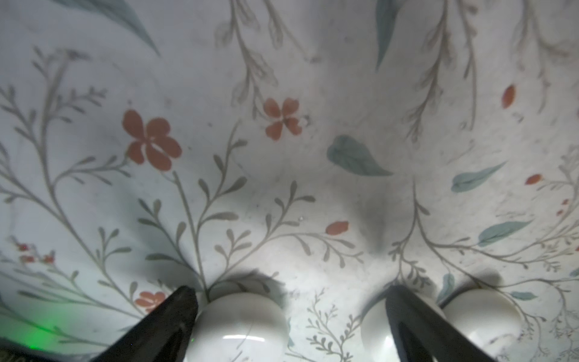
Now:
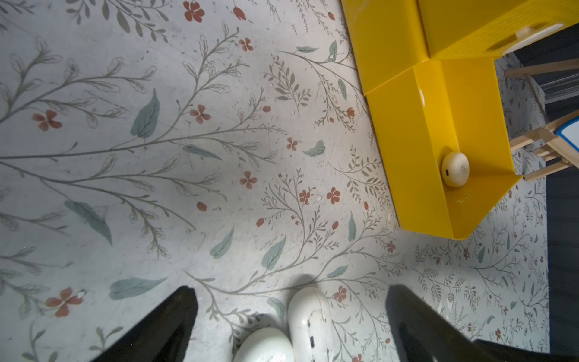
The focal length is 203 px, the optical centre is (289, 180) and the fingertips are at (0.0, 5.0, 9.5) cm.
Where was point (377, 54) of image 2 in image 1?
out of view
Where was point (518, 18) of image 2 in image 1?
out of view
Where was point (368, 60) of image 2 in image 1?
out of view
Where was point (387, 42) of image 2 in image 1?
out of view
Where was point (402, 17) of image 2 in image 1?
out of view
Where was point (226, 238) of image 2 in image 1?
[485, 172]
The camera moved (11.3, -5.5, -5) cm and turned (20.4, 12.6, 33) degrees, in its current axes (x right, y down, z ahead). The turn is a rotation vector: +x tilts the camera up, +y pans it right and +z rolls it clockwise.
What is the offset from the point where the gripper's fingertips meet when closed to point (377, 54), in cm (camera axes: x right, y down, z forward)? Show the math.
Match in image 1: out of view, so can't triangulate
Estimated depth ≈ 20.5 cm
Right of the camera ≈ 8.9 cm
Down from the camera ≈ -12.0 cm
From the fingertips = (right, down, depth) − fingertips = (8.9, -12.0, 20.5) − (0.0, 5.0, 9.5) = (8.9, -17.0, 11.0) cm
If I closed now, would that point be between the fingertips? no
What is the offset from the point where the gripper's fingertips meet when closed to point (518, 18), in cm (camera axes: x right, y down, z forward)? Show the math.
Match in image 1: out of view, so can't triangulate
Estimated depth ≈ 14.3 cm
Right of the camera ≈ 16.2 cm
Down from the camera ≈ -10.7 cm
From the fingertips = (right, down, depth) − fingertips = (16.2, -10.7, 14.3) − (0.0, 5.0, 9.5) = (16.2, -15.7, 4.8) cm
If I closed now, would that point be between the fingertips? no
